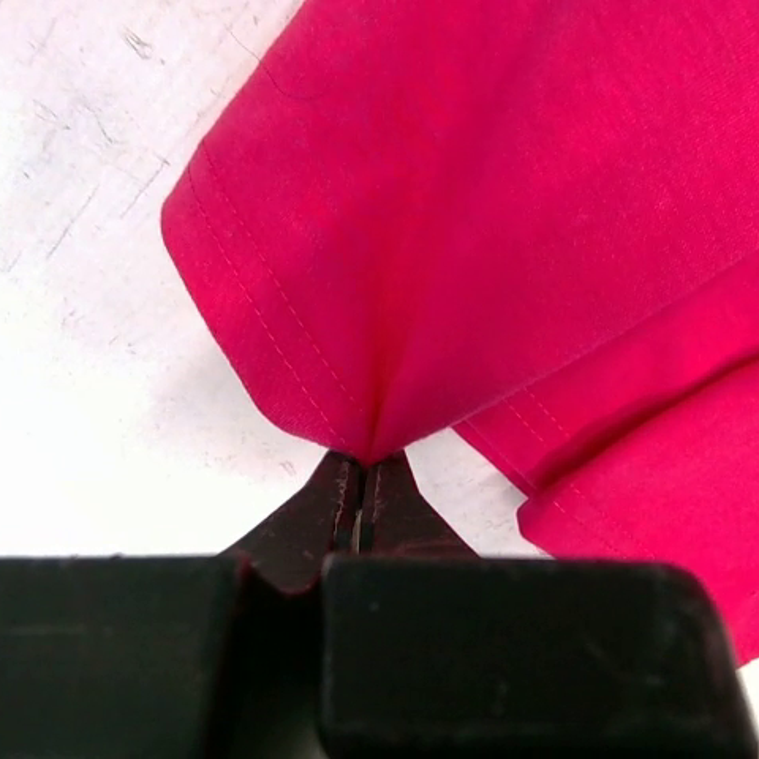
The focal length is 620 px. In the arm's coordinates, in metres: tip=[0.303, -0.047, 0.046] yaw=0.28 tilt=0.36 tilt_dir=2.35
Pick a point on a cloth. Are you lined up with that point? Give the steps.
Cloth: at (598, 236)
Spot straight below the gripper: (398, 380)
Error right in the image ≈ 0.045 m
Error up in the image ≈ 0.054 m
Image right, in the arm's axes = (cos(yaw), sin(yaw)) = (cos(0.28), sin(0.28)) = (0.961, 0.276)
Image up, in the arm's axes = (-sin(yaw), cos(yaw)) = (-0.276, 0.961)
Move = error right · image right + error up · image up = 0.045 · (0.961, 0.276) + 0.054 · (-0.276, 0.961) = (0.028, 0.064) m
Goal = tip + move = (0.303, -0.047) + (0.028, 0.064) = (0.331, 0.017) m
Length of the move = √(0.028² + 0.064²) = 0.070 m
Lined up (within 0.02 m)? 0.070 ≥ 0.02, so no
